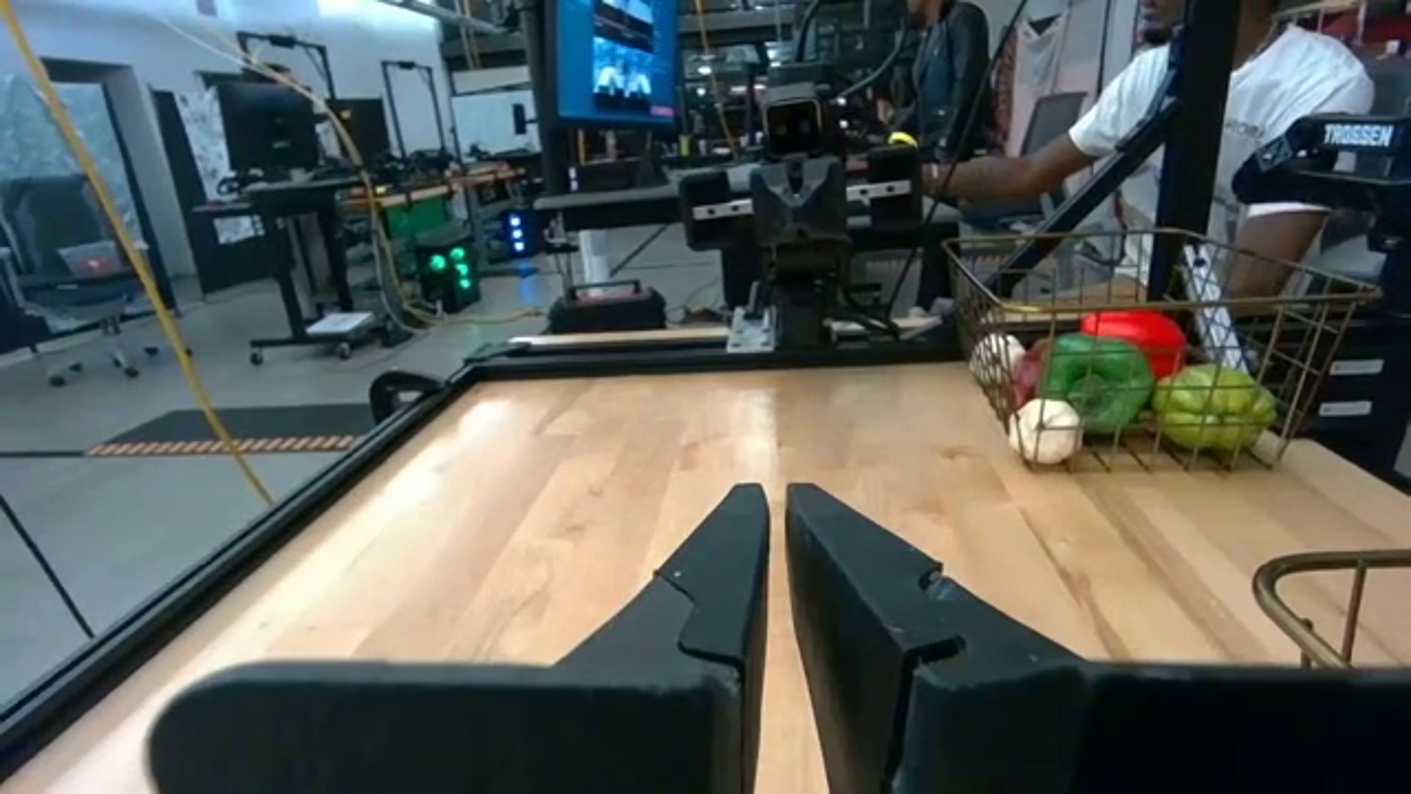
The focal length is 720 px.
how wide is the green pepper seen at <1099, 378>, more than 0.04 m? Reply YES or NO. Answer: YES
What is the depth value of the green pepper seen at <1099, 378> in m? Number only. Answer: 0.514
